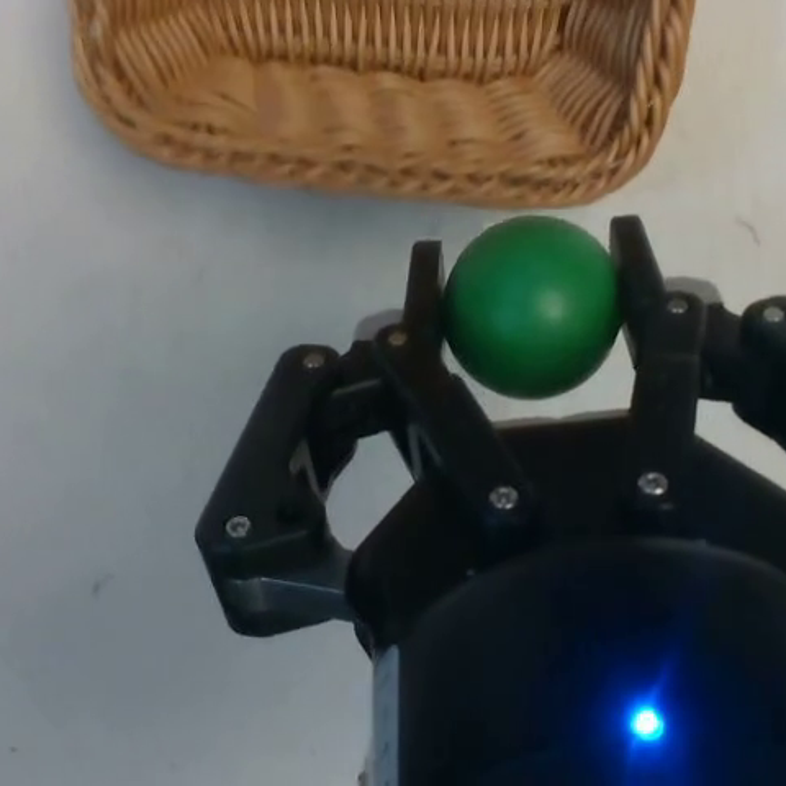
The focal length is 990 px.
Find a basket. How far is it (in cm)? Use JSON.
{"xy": [475, 102], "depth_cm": 36.0}
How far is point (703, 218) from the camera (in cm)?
40.7
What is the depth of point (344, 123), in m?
0.343
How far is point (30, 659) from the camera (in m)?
0.515
